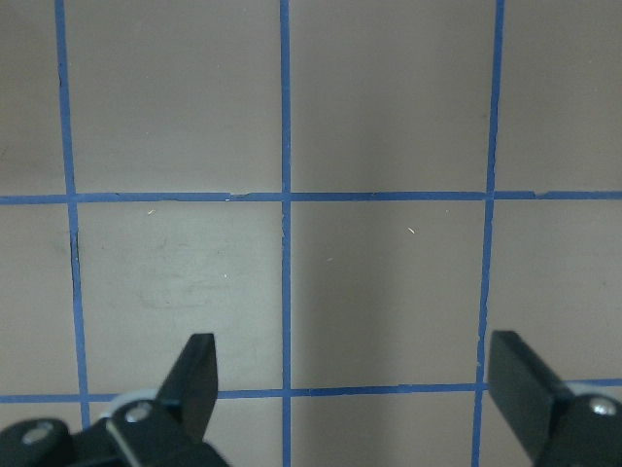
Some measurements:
In this picture, how far from the camera is the point at x=351, y=153? Give it in centimeters. No need to be exact.
Answer: 52 cm
How far are the point at x=351, y=153 and the point at x=572, y=317 from each other? Give it in centimeters. No need to be exact.
Answer: 34 cm
What's the distance from my viewpoint to the point at x=571, y=328? Give it in centimeters. No need to be exact.
Answer: 56 cm
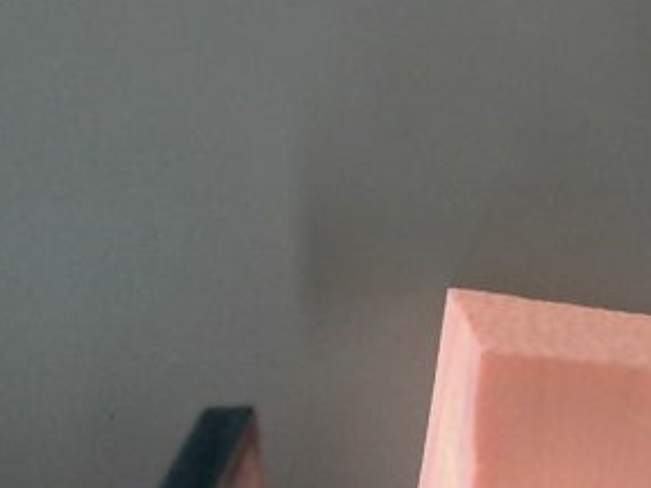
In this picture, how far from the camera is the point at x=132, y=273? Give it in centimeters. No need to be exact.
Answer: 22 cm
How far are the point at x=511, y=486 and the point at x=298, y=432 from each other? Give it in centimeters. No need to be exact.
Answer: 7 cm
What's the distance from my viewpoint to the point at x=554, y=305? Give it in centimeters. No need to be exact.
Answer: 22 cm
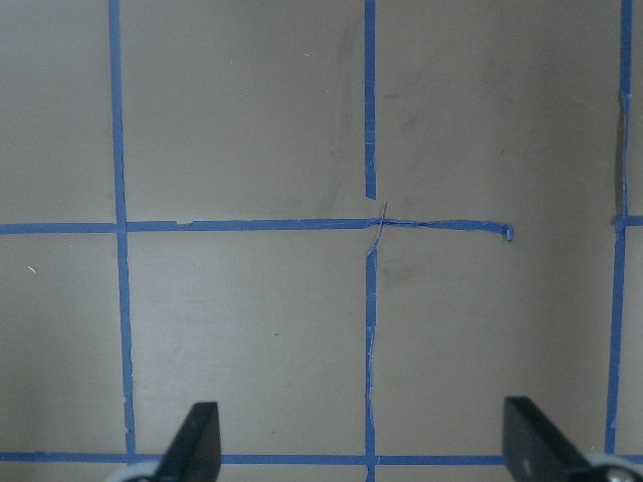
In this picture, how far from the camera is the point at x=521, y=259? Give it in centimeters. No need to be exact.
Answer: 45 cm
How far are the point at x=52, y=304 and the point at x=392, y=156 from each other? Give it in centimeters. No need to be exact.
Answer: 37 cm
What's the distance from my viewpoint to the point at x=20, y=462? Give it in centimeters. No need to be exact.
Answer: 48 cm
